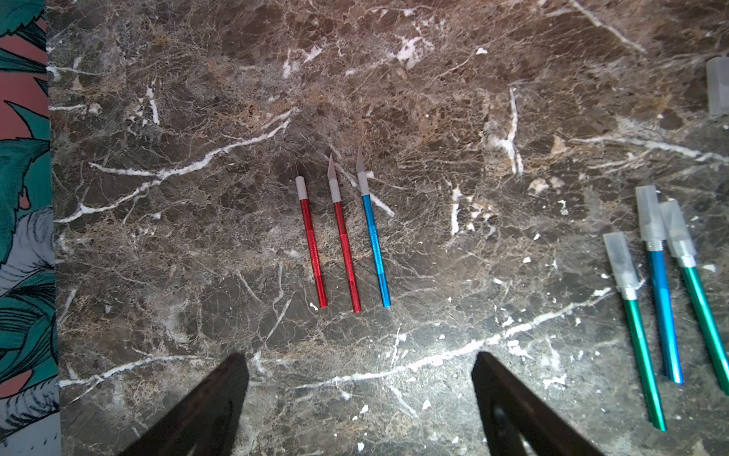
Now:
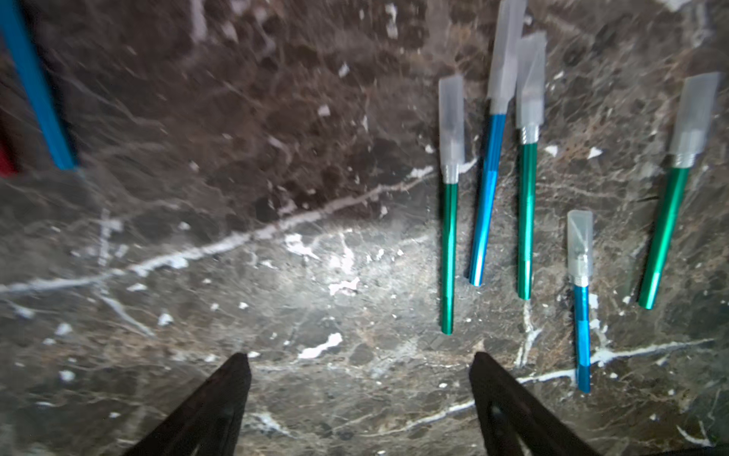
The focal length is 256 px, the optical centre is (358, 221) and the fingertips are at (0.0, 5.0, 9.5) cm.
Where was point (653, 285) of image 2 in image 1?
out of view
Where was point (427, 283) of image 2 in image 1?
[627, 380]
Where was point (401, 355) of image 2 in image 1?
[617, 451]
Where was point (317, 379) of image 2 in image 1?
out of view
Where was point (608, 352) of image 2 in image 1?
out of view
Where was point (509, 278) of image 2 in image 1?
[708, 376]
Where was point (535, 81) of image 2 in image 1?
[679, 227]
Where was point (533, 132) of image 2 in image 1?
[689, 259]
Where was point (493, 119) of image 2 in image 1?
[652, 254]
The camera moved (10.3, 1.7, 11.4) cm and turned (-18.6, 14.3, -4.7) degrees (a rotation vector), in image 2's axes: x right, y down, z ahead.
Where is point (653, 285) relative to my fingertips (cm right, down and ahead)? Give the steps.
Same point in image 1: out of view, so can't triangulate
Estimated depth ~ 17.6 cm
Right of the camera ~ 20.4 cm
Down from the camera ~ 4.2 cm
Offset = (right, down, depth) - fingertips = (20.4, 4.2, 17.6) - (0.0, 5.0, 9.5) = (20.4, -0.8, 8.1) cm
Would closing now pinch that exact spot? no
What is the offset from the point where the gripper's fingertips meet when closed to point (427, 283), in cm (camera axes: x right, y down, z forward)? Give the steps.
Same point in image 1: (627, 380)
Lens distortion: small, but non-square pixels can throw off triangulation
Estimated depth ~ 16.4 cm
Right of the camera ~ 4.4 cm
Down from the camera ~ 3.7 cm
Offset = (right, down, depth) - fingertips = (4.4, 3.7, 16.4) - (0.0, 5.0, 9.5) = (4.4, -1.3, 6.9) cm
Would closing now pinch that exact spot? no
